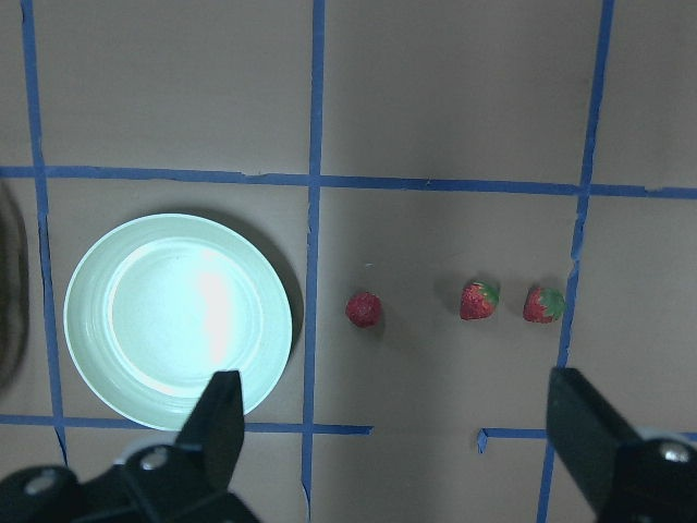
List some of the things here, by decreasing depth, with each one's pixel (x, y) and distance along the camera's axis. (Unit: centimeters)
1. light green plate: [160, 304], 45.6 cm
2. red strawberry: [542, 305], 44.2 cm
3. red strawberry: [365, 309], 43.9 cm
4. red strawberry: [479, 300], 43.6 cm

